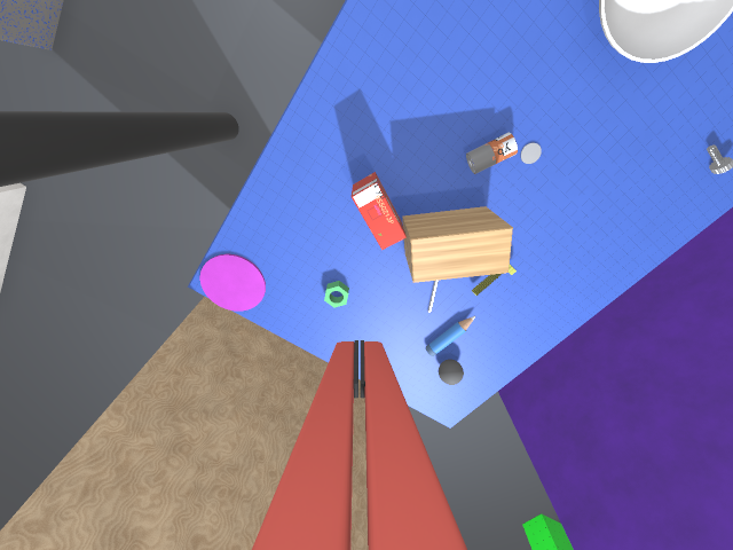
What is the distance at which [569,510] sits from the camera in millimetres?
618

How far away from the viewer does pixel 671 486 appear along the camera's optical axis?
521mm

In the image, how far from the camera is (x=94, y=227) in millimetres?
1280

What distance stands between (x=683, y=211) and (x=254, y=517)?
0.79m

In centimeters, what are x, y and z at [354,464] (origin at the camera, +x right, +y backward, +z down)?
(-2.8, -73.2, 43.9)

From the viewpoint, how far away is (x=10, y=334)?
1520 millimetres

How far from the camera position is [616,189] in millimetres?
401

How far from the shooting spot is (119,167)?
46.29 inches

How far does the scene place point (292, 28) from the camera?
0.99 meters

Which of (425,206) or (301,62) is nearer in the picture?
(425,206)

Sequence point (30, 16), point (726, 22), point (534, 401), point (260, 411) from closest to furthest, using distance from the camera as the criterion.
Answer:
point (726, 22) < point (260, 411) < point (534, 401) < point (30, 16)

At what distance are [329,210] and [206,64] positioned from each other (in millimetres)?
985

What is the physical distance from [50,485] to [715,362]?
1049mm

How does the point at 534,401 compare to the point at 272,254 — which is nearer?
the point at 272,254

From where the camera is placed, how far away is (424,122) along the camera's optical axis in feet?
1.20

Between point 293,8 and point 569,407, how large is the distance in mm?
1333

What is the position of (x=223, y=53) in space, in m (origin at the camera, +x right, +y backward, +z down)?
(-0.458, -1.018, -0.713)
